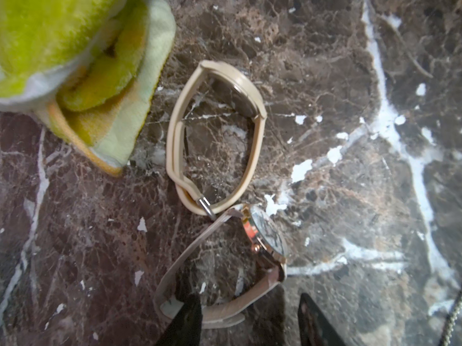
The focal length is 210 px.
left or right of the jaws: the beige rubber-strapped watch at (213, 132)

Left.

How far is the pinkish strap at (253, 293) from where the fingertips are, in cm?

Approx. 1.6 centimeters.

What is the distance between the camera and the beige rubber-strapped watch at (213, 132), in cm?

Approx. 13.1 centimeters.

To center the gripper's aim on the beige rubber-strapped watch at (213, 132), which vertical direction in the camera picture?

Up.

